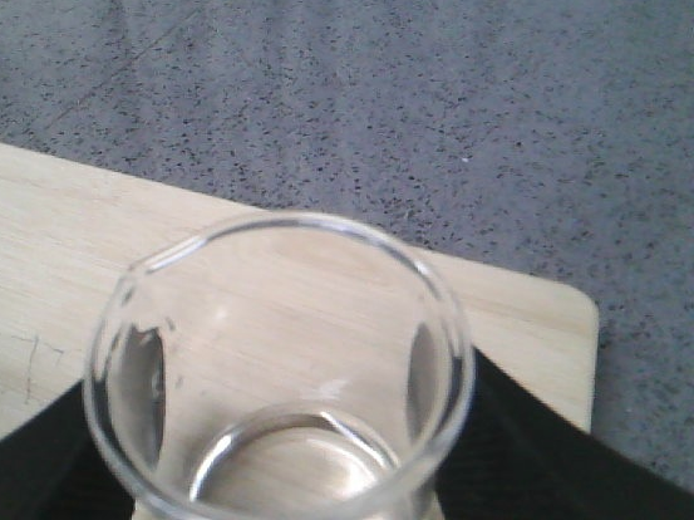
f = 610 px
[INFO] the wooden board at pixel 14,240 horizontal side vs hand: left
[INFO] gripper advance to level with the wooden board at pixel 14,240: 7.3 centimeters
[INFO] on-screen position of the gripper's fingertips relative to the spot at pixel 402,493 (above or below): above
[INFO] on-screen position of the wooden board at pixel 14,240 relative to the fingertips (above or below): above
